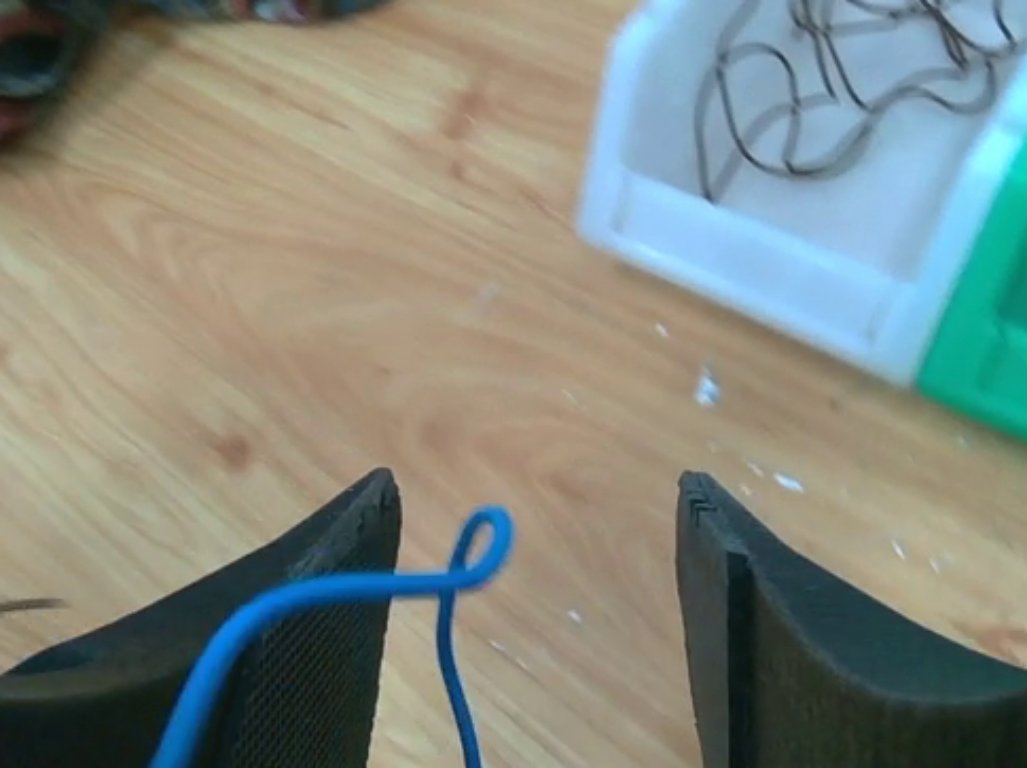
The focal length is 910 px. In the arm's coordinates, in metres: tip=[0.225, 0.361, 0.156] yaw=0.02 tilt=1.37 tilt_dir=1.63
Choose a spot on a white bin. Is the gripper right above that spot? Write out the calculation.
White bin: at (746, 259)
Where the gripper would land: (657, 669)
Gap right in the picture ≈ 0.038 m
Gap up in the picture ≈ 0.112 m
Picture right, in the arm's axes = (cos(yaw), sin(yaw)) = (cos(0.02), sin(0.02)) = (1.000, 0.020)
Picture up, in the arm's axes = (-sin(yaw), cos(yaw)) = (-0.020, 1.000)
Move = gap right × picture right + gap up × picture up = 0.038 × (1.000, 0.020) + 0.112 × (-0.020, 1.000) = (0.036, 0.113) m
Target = tip + move = (0.225, 0.361) + (0.036, 0.113) = (0.261, 0.474) m
Distance to move = √(0.036² + 0.113²) = 0.119 m
Lined up (within 0.02 m)? 0.119 ≥ 0.02, so no
